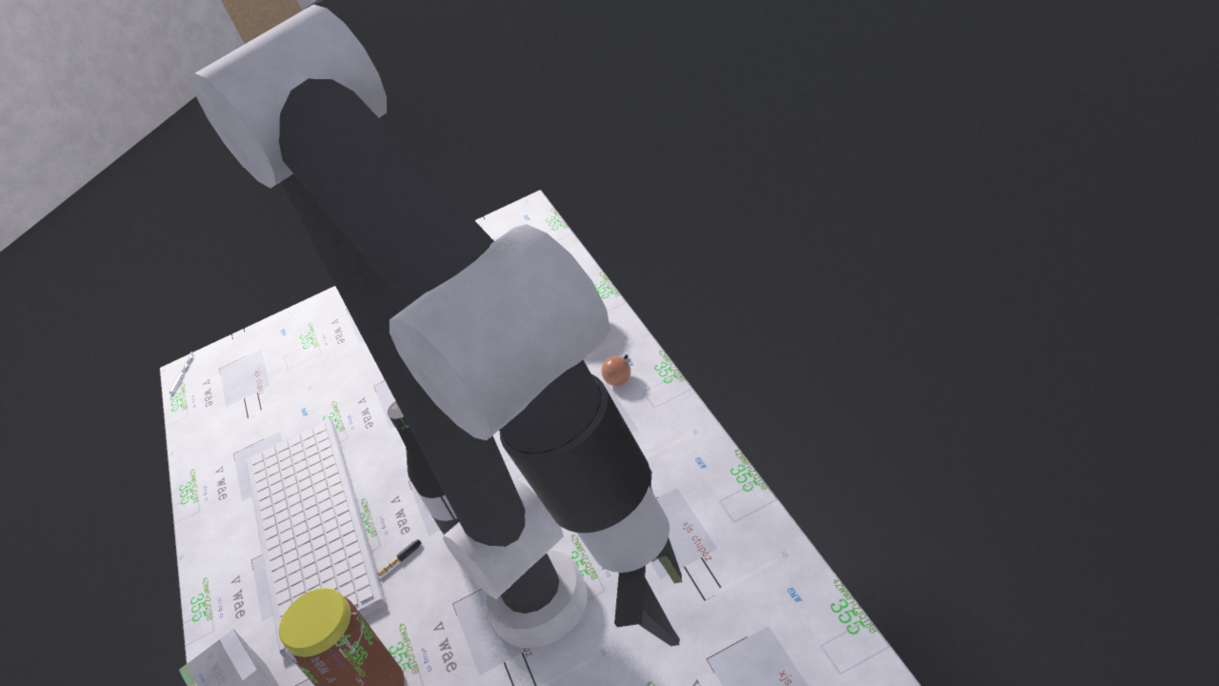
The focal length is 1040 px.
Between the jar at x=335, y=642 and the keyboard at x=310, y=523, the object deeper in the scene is the keyboard.
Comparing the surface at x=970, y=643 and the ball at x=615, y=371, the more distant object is the surface at x=970, y=643.
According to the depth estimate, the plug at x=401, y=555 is 4.1 feet from the camera.
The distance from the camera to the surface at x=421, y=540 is 4.2 feet.
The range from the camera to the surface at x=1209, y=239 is 8.3 feet.
